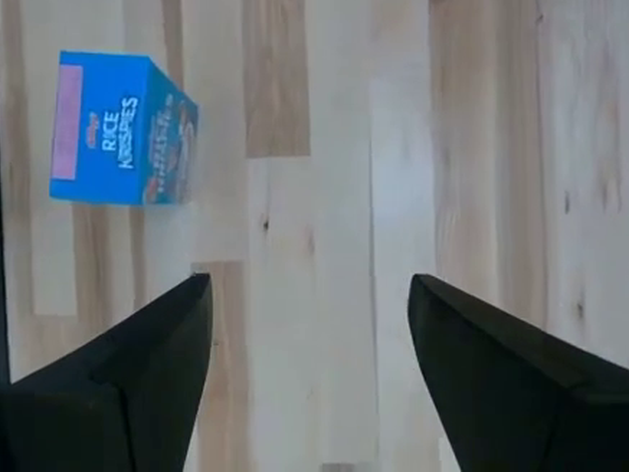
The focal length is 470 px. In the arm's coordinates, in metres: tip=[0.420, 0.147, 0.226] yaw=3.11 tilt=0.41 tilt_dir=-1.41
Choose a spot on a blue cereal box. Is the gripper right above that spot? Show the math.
Blue cereal box: pixel (125, 120)
Going straight down, the gripper lands at: (312, 256)
Gap right in the picture ≈ -0.088 m
Gap up in the picture ≈ 0.069 m
Picture right, in the arm's axes = (cos(yaw), sin(yaw)) = (cos(3.11), sin(3.11)) = (-1.000, 0.032)
Picture up, in the arm's axes = (-sin(yaw), cos(yaw)) = (-0.032, -1.000)
Move = gap right * picture right + gap up * picture up = -0.088 * (-1.000, 0.032) + 0.069 * (-0.032, -1.000) = (0.086, -0.072) m
Goal = tip + move = (0.420, 0.147) + (0.086, -0.072) = (0.506, 0.075) m
Distance to move = sqrt(0.086^2 + (-0.072)^2) = 0.112 m
Lined up (within 0.02 m)? 0.112 >= 0.02, so no
